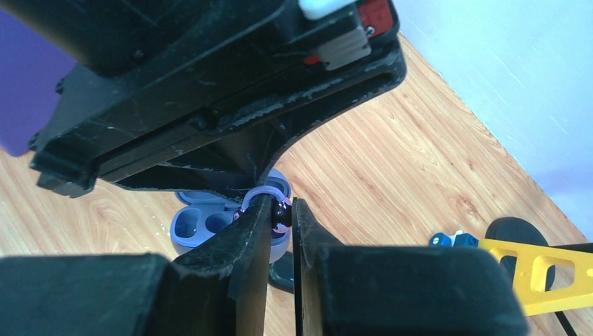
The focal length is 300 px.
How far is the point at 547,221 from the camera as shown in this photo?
18.62 inches

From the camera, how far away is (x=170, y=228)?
15.4 cm

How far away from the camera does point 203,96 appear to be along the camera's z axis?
0.062 metres

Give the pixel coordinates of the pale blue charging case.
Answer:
[189,245]

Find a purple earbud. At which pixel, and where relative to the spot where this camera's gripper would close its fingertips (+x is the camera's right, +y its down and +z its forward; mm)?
[278,210], offset (-1, 3, -9)

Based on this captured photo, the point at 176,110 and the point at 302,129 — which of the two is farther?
the point at 302,129

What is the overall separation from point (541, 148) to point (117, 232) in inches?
23.44

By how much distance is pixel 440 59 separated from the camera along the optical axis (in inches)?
19.91

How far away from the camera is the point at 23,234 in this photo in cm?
27.5

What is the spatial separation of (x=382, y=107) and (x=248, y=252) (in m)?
0.419

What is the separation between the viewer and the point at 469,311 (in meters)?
0.029

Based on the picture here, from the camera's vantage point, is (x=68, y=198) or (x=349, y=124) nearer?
(x=68, y=198)

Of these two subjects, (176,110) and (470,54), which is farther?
(470,54)

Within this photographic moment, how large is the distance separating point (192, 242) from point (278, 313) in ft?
0.671

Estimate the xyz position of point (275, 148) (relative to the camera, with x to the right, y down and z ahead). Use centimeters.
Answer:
(-0.6, -0.6, 10.4)

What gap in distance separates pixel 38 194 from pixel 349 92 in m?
0.343

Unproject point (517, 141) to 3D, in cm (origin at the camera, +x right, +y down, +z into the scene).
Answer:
(36.6, -4.0, 48.4)

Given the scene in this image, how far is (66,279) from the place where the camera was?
3.2 centimetres

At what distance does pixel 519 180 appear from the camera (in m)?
0.487
